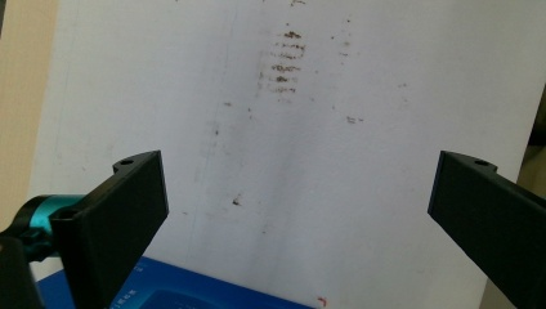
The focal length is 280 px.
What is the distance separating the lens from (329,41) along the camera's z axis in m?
0.28

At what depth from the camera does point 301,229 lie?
0.29 m

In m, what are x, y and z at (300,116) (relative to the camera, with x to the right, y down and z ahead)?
(0.028, -0.038, 0.283)

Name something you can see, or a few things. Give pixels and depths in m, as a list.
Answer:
- blue box (193,292): 0.269 m

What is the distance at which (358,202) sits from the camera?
0.916 ft

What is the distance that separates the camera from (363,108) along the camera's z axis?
275 millimetres

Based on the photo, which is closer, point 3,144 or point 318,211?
point 318,211

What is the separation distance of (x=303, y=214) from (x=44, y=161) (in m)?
0.30

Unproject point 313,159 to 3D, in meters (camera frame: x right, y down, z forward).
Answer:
(0.041, 0.005, 0.283)

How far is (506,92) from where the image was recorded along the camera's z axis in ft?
0.85

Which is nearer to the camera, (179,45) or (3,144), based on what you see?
(179,45)

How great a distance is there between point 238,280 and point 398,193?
188 millimetres

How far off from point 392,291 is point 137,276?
25.4 cm

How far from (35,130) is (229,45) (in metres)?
0.25

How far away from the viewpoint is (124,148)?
0.31 metres

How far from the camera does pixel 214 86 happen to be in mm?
292

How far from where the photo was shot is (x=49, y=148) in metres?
0.32
